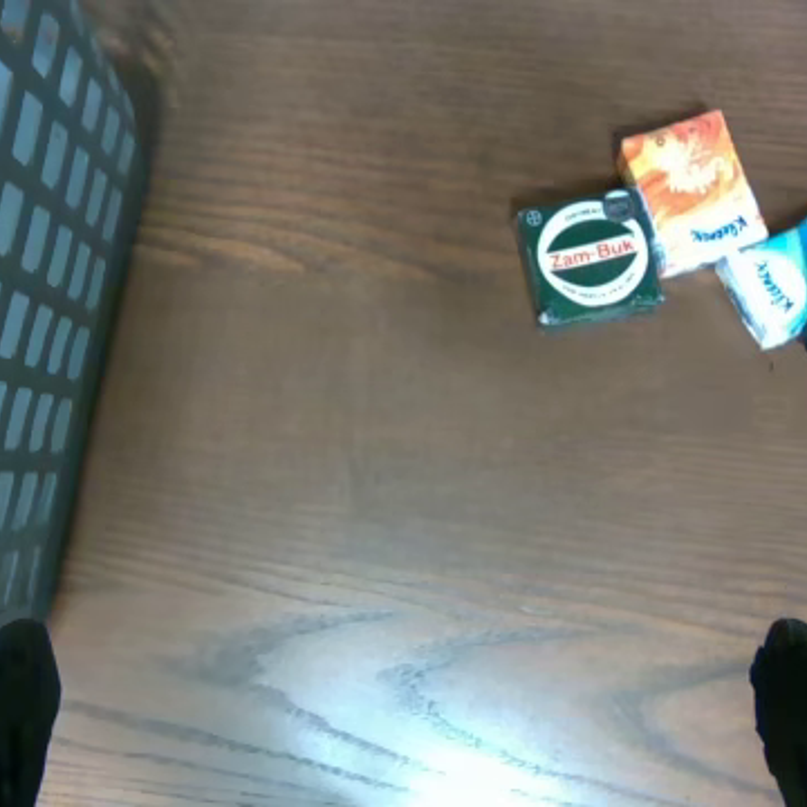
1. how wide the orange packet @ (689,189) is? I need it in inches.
2.0
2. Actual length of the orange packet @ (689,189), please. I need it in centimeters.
7.5
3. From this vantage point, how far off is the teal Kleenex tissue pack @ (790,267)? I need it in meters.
0.356
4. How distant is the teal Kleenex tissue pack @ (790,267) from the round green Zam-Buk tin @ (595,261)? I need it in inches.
3.7
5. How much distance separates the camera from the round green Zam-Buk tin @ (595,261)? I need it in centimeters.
37.1
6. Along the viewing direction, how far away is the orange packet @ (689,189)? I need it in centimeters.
36.9
